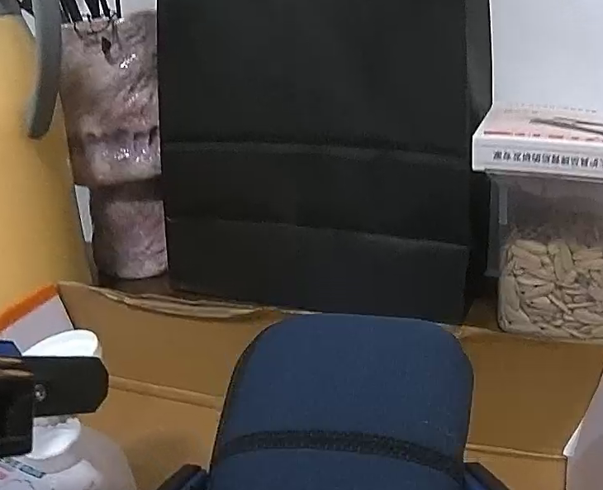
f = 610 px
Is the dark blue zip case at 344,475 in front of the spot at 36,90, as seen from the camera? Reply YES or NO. YES
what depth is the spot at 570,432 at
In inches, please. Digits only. 10.8
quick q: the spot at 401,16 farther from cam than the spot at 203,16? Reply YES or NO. NO
